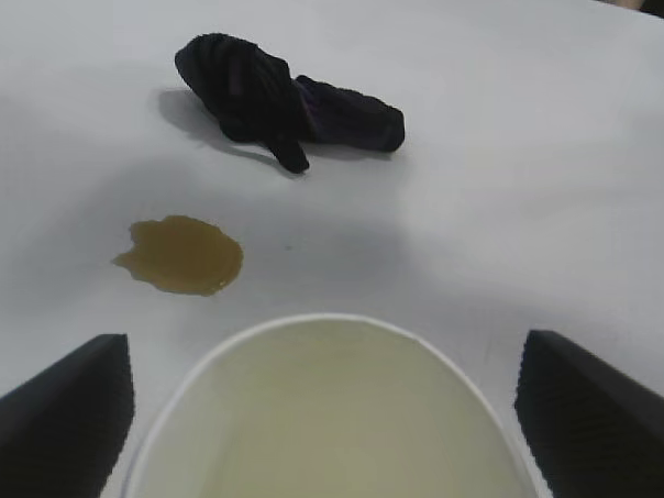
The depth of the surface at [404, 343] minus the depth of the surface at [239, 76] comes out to -13.4 cm.
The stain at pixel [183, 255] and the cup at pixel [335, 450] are 10.4 cm apart.
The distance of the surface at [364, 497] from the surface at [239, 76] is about 18.6 cm.
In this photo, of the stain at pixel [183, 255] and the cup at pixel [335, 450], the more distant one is the stain.
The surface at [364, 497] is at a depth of 15.2 cm.
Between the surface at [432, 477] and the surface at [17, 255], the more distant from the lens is the surface at [17, 255].
